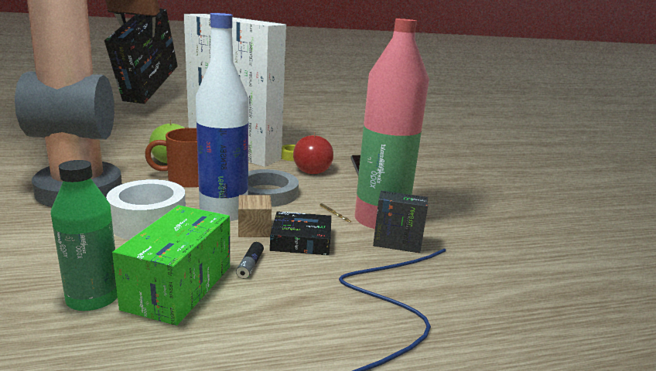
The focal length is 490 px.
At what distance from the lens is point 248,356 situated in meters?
0.492

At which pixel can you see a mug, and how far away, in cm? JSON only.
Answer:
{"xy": [179, 156], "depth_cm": 84.1}

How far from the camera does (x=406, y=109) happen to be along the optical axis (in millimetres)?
691

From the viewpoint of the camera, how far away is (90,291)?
531 millimetres

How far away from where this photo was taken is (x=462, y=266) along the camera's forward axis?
2.238ft

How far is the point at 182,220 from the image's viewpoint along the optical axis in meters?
0.587

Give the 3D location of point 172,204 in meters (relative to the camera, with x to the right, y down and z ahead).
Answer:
(-0.220, 0.027, 0.689)

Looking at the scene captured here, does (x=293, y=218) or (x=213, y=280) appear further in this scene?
(x=293, y=218)

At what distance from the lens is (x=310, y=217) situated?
0.728 m

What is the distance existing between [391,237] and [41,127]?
1.768 ft

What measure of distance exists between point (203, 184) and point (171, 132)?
0.194m

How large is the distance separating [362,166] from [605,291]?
374 mm

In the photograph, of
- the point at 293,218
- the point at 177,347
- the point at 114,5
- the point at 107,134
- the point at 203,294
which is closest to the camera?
the point at 177,347

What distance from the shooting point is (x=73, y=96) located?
2.331 feet

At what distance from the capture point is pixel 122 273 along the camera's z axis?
0.520 metres

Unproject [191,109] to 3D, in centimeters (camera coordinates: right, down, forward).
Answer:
(-28.9, -16.1, 103.4)

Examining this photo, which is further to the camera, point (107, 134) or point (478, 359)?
point (107, 134)

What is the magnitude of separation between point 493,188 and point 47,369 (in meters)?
0.791

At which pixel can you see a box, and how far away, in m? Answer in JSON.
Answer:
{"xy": [141, 57], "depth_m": 1.155}
